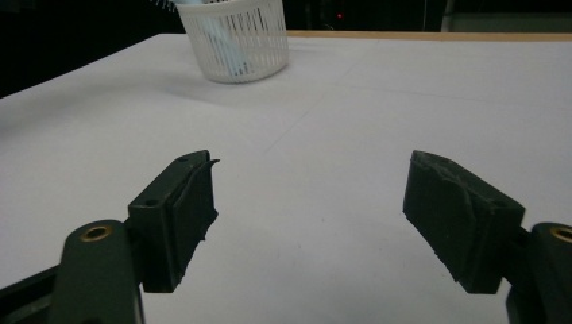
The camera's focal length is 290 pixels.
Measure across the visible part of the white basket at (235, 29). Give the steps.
Physical size ~ 11.7 cm
Opposite edges: (191, 45), (285, 33)
Size in the image = sqrt((285 - 191)**2 + (45 - 33)**2) = 95 px
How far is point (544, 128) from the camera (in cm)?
21.2
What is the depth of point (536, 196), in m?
0.170
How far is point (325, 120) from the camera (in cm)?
26.6
